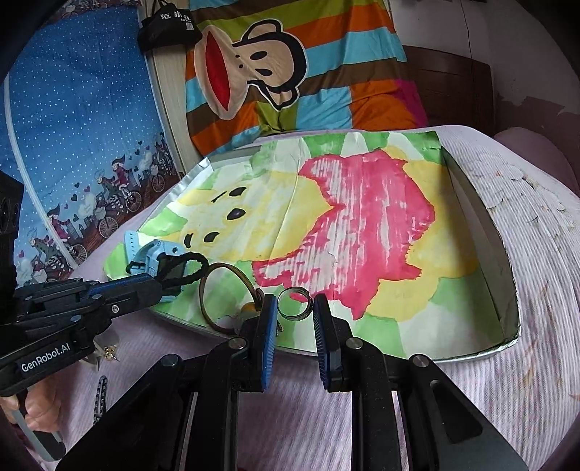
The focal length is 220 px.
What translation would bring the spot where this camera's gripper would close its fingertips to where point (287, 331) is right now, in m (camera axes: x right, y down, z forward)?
(-0.004, 0.022, 0.014)

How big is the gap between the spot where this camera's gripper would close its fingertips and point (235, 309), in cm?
5.8

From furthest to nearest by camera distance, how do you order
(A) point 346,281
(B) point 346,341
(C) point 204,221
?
(C) point 204,221
(A) point 346,281
(B) point 346,341

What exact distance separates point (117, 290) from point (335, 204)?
206 millimetres

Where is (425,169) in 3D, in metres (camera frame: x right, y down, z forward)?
(0.153, -0.086, 0.210)

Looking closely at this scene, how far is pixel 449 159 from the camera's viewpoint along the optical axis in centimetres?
19.5

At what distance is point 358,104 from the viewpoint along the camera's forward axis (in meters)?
0.883

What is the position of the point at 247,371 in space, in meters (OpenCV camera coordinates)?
(-0.016, 0.045, 0.068)

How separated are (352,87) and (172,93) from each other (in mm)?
1000

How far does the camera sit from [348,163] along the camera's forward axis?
24.8 cm

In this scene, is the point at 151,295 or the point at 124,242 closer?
the point at 151,295

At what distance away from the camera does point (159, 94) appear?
846 millimetres

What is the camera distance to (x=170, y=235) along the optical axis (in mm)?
244

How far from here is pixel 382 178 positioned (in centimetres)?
22.5

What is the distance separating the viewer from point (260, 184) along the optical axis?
0.906 feet

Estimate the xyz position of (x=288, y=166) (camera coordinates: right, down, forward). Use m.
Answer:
(-0.004, -0.102, 0.279)

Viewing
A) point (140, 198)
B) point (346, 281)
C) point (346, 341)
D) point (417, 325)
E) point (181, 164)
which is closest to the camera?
point (346, 341)

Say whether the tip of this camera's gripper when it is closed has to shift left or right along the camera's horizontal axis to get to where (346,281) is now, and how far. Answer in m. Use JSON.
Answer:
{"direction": "right", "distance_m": 0.039}

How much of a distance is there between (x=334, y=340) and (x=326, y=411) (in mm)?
57

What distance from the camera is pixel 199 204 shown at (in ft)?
0.915

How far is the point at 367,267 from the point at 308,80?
4.042 ft

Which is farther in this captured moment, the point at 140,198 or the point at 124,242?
the point at 140,198

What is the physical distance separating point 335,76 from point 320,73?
8.8 centimetres

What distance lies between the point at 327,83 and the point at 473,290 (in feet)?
3.935

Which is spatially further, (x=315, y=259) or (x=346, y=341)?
(x=315, y=259)

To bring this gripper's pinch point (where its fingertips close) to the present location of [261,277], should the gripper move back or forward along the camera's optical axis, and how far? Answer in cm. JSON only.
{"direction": "forward", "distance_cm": 5.1}

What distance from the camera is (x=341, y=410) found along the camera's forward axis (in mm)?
96
